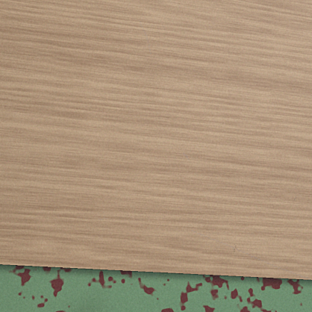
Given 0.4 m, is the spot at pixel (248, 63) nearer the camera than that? yes
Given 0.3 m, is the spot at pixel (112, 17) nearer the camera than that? yes
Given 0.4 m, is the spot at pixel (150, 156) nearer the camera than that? yes
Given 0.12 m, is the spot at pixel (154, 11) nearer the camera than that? no
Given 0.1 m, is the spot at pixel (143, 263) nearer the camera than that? no
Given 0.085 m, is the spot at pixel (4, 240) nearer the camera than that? no
